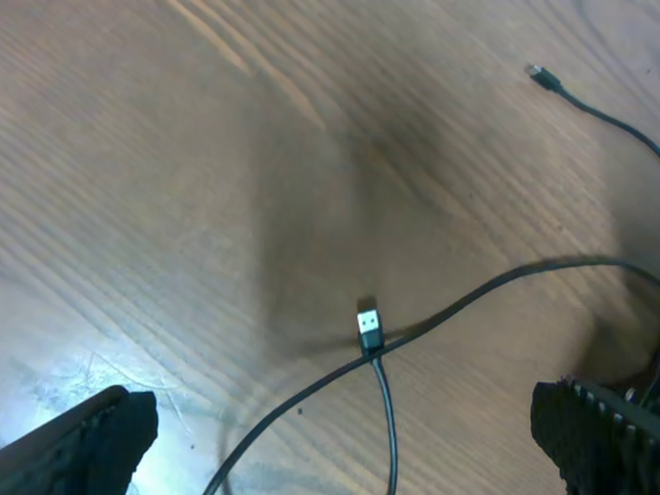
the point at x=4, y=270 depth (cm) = 24.6
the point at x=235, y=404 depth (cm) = 26.2
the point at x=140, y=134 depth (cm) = 27.2
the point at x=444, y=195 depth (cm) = 31.2
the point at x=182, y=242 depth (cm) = 26.8
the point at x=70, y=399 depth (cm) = 24.5
